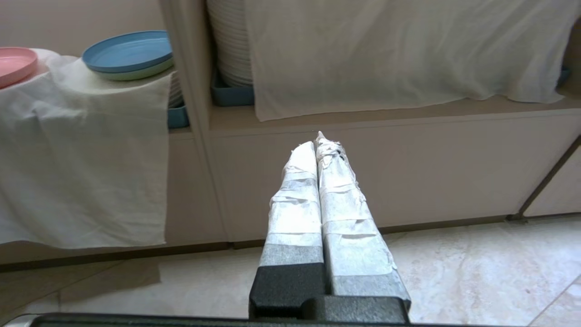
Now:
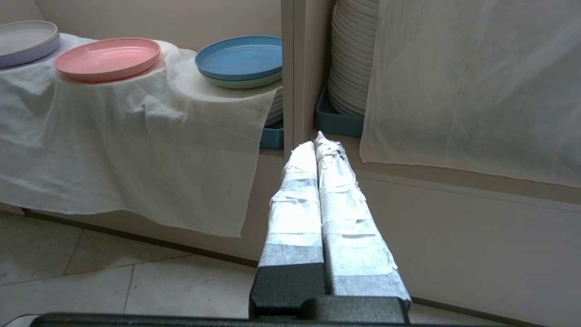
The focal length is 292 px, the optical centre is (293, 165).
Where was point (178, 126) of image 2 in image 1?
[79, 123]
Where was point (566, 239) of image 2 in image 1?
[415, 147]
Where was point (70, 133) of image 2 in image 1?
out of view
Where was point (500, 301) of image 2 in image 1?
[393, 213]
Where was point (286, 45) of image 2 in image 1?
[169, 27]
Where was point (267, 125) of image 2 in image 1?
[170, 107]
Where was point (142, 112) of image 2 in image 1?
[35, 118]
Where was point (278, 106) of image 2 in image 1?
[176, 89]
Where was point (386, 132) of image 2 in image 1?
[274, 94]
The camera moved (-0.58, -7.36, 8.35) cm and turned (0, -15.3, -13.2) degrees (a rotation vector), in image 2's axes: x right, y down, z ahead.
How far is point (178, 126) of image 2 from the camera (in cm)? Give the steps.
Same point in image 1: (79, 123)
Lens distortion: small
Without the rotation = (79, 123) rotated by (0, 15.3, 13.2) degrees = (193, 95)
Disparity in y = 95 - 126 = -31 px
Pixels from centre = 95 - 165 = -70 px
Depth = (focal length × move down - pixels from centre × move ahead) / disparity = (292 × (-7.36) - (-70) × 8.35) / (-31) = (-2149.12 - (-584.5)) / (-31) = -1564.62 / (-31) = 50.5 cm
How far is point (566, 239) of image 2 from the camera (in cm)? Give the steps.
Same point in image 1: (415, 147)
Lens distortion: small
Without the rotation = (415, 147) rotated by (0, 15.3, 13.2) degrees = (521, 187)
Disparity in y = 187 - 239 = -52 px
Pixels from centre = 187 - 165 = 22 px
Depth = (focal length × move down - pixels from centre × move ahead) / disparity = (292 × (-7.36) - 22 × 8.35) / (-52) = (-2149.12 - 183.7) / (-52) = -2332.82 / (-52) = 44.9 cm
